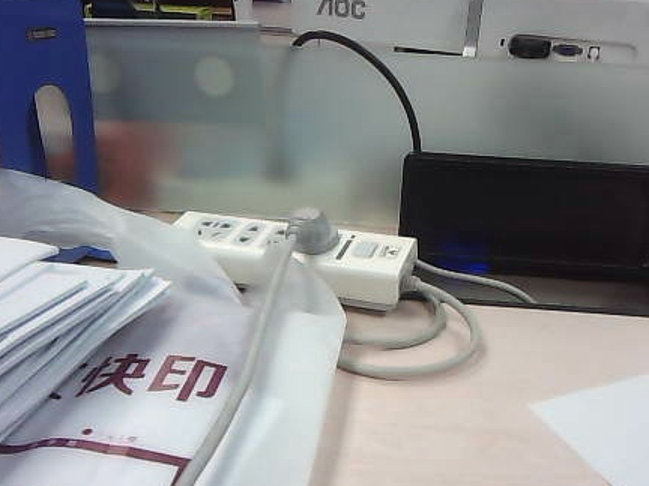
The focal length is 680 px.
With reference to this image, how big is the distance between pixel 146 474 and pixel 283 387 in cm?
8.5

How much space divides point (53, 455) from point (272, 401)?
0.339 ft

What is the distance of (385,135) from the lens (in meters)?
0.621

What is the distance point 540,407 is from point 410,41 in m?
0.495

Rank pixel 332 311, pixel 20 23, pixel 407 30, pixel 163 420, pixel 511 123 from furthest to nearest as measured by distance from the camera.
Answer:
pixel 407 30
pixel 511 123
pixel 20 23
pixel 332 311
pixel 163 420

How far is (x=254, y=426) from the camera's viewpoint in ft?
1.100

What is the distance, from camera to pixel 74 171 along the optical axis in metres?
0.616

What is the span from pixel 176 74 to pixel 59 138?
0.114 meters

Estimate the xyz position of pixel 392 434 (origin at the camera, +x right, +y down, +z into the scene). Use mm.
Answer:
(38, 107, 374)

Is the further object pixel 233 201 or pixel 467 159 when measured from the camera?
pixel 233 201

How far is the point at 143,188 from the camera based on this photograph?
2.204 ft

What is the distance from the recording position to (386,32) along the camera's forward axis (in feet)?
2.546

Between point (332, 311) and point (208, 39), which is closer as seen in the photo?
point (332, 311)

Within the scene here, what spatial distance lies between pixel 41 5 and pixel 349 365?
367 mm

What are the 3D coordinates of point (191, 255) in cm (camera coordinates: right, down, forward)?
(-9.3, 0.9, 48.8)

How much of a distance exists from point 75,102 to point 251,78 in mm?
148

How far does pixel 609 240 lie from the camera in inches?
23.17

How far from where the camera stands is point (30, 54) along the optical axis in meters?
0.548

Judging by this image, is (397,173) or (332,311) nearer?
(332,311)

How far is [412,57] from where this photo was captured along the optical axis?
591 millimetres

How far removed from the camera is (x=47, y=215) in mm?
523

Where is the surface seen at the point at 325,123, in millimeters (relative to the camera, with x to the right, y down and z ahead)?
(1, -108, 626)

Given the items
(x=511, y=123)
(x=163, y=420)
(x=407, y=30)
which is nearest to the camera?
(x=163, y=420)
